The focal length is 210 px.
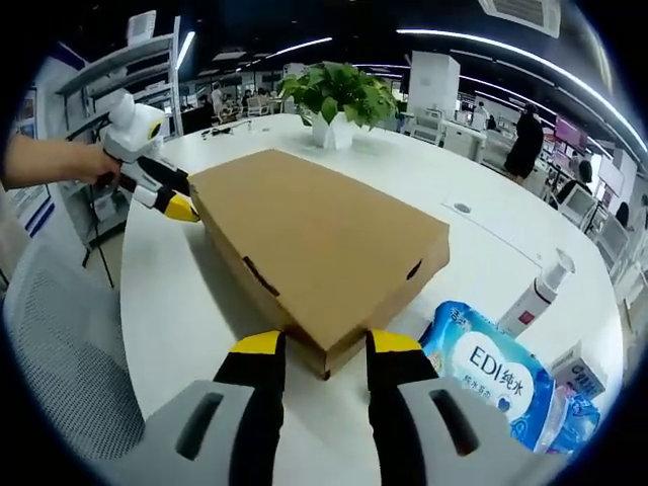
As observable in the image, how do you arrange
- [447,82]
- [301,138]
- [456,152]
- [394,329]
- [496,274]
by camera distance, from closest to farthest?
1. [394,329]
2. [496,274]
3. [301,138]
4. [456,152]
5. [447,82]

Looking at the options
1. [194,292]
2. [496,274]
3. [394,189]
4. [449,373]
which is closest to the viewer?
[449,373]

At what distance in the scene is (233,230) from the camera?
15.1cm

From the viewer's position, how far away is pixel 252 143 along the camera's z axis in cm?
74.2

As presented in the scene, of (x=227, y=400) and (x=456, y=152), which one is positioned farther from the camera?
(x=456, y=152)

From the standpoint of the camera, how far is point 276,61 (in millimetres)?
4792

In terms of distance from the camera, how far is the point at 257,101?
4.624 metres

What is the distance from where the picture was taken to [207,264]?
0.247 metres

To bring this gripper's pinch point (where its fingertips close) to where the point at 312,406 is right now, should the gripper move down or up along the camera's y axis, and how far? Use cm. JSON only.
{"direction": "down", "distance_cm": 7.8}

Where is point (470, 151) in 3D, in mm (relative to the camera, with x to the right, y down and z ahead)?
(1987, -1201, 2230)

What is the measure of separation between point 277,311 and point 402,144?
2.872ft

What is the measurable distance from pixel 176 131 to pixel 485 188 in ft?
8.077

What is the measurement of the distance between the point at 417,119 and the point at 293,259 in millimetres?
3403

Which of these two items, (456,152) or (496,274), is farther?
(456,152)

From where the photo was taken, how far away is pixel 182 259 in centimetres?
25.2

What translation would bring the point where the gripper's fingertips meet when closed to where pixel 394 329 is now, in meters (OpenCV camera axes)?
(0.057, 0.033, 0.061)

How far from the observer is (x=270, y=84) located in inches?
203.98

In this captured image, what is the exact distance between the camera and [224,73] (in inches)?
171.90

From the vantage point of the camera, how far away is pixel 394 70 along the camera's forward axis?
4260 millimetres

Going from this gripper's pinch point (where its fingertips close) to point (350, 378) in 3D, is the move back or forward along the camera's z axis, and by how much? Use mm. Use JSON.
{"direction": "forward", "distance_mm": 24}

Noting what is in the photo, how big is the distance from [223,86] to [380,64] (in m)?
4.599

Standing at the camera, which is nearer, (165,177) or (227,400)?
(227,400)

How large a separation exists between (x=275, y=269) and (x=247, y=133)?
1038 mm

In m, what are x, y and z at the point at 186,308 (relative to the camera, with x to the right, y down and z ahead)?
(-0.154, 0.077, 0.194)

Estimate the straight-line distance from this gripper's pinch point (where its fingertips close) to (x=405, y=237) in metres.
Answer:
0.076

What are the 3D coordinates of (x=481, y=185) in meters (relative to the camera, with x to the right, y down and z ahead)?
(0.481, -0.165, 0.510)

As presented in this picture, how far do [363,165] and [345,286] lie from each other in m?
0.484
